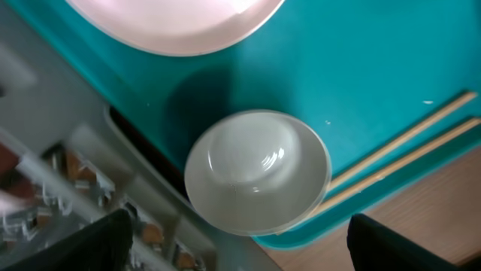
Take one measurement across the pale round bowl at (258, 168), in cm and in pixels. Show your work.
Actual size: about 11.9 cm
Edges: (185, 173), (331, 173)
Size in the image = 331 - 185 = 146 px
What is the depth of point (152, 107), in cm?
21.8
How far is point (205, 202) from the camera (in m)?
0.218
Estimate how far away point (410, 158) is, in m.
0.257
